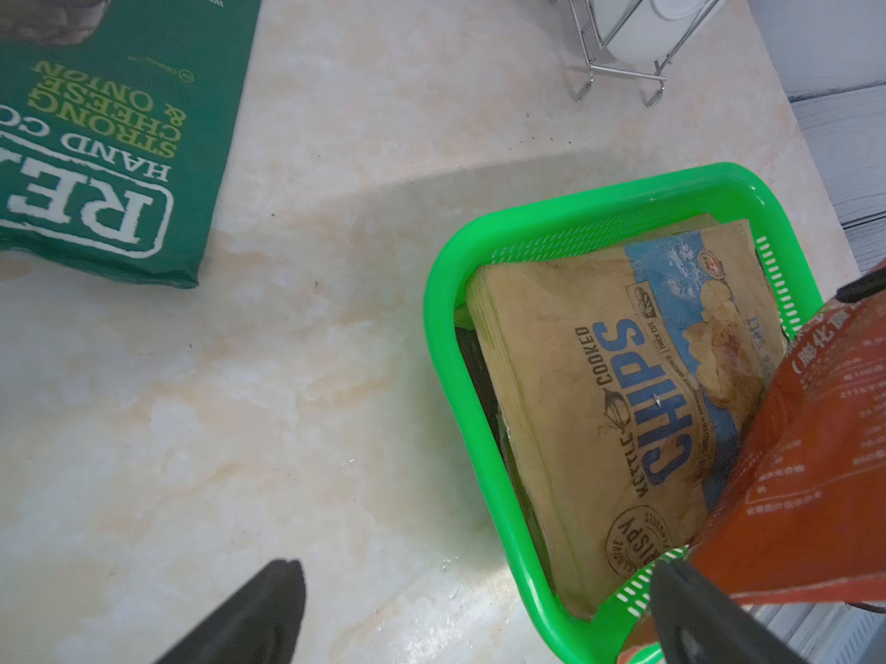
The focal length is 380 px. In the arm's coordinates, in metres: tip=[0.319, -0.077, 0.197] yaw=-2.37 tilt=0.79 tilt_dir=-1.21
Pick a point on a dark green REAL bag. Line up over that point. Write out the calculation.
Dark green REAL bag: pixel (77, 101)
Where the gripper would land: (365, 494)
Gap right in the image ≈ -0.186 m
Gap up in the image ≈ 0.220 m
Image right, in the arm's axes = (cos(yaw), sin(yaw)) = (cos(-2.37), sin(-2.37)) = (-0.717, -0.697)
Image up, in the arm's axes = (-sin(yaw), cos(yaw)) = (0.697, -0.717)
Move = gap right * image right + gap up * image up = -0.186 * (-0.717, -0.697) + 0.220 * (0.697, -0.717) = (0.287, -0.028) m
Target = tip + move = (0.319, -0.077) + (0.287, -0.028) = (0.606, -0.105) m
Distance to move = sqrt(0.287^2 + (-0.028)^2) = 0.288 m
Lined up already (within 0.02 m)? 0.288 >= 0.02, so no
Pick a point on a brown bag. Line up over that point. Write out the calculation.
Brown bag: pixel (634, 342)
Where the gripper would land: (365, 494)
Gap right in the image ≈ 0.164 m
Gap up in the image ≈ 0.096 m
Image right, in the arm's axes = (cos(yaw), sin(yaw)) = (cos(-2.37), sin(-2.37)) = (-0.717, -0.697)
Image up, in the arm's axes = (-sin(yaw), cos(yaw)) = (0.697, -0.717)
Move = gap right * image right + gap up * image up = 0.164 * (-0.717, -0.697) + 0.096 * (0.697, -0.717) = (-0.051, -0.183) m
Target = tip + move = (0.319, -0.077) + (-0.051, -0.183) = (0.268, -0.260) m
Distance to move = sqrt((-0.051)^2 + (-0.183)^2) = 0.190 m
Lined up already (within 0.02 m)? 0.190 >= 0.02, so no
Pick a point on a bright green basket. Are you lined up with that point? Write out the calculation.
Bright green basket: pixel (578, 223)
Where the gripper would land: (365, 494)
Gap right in the image ≈ 0.120 m
Gap up in the image ≈ 0.169 m
Image right, in the arm's axes = (cos(yaw), sin(yaw)) = (cos(-2.37), sin(-2.37)) = (-0.717, -0.697)
Image up, in the arm's axes = (-sin(yaw), cos(yaw)) = (0.697, -0.717)
Move = gap right * image right + gap up * image up = 0.120 * (-0.717, -0.697) + 0.169 * (0.697, -0.717) = (0.032, -0.205) m
Target = tip + move = (0.319, -0.077) + (0.032, -0.205) = (0.351, -0.282) m
Distance to move = sqrt(0.032^2 + (-0.205)^2) = 0.207 m
Lined up (within 0.02 m)? 0.207 >= 0.02, so no
